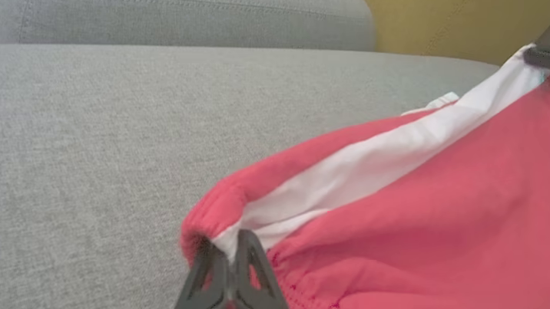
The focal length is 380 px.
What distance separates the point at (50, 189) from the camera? 14.8 cm.
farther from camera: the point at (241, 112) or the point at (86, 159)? Looks like the point at (241, 112).
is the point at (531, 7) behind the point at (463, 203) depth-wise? yes
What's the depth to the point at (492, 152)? Estimated at 23.5 cm.
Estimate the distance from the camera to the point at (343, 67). 37.0 cm from the camera.
